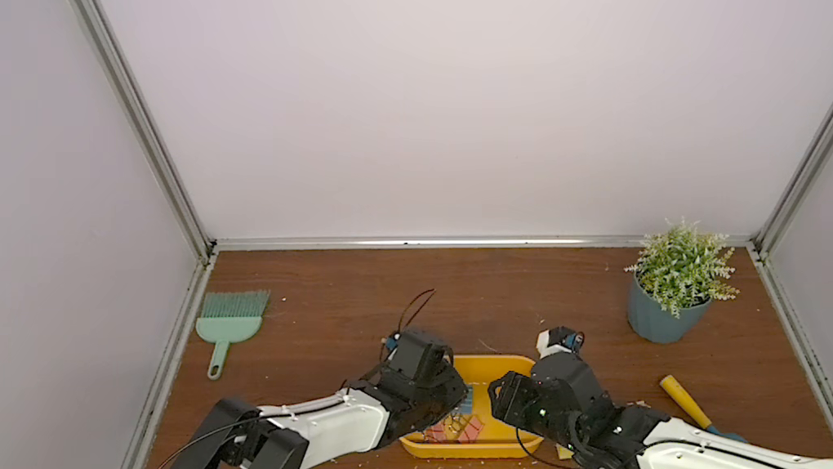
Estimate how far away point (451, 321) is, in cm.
111.2
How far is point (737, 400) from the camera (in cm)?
99.6
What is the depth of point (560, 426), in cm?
69.8
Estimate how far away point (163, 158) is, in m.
1.090
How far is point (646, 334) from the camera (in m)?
1.057
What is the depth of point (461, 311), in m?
1.126
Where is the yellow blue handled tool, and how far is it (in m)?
(670, 384), 0.999 m
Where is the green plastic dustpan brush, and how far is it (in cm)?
(227, 317), 112.2 cm
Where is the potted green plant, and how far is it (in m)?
(679, 271), 0.957 m
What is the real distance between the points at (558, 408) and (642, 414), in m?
0.090
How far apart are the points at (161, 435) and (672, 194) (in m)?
1.032
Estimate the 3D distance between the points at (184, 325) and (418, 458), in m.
0.566
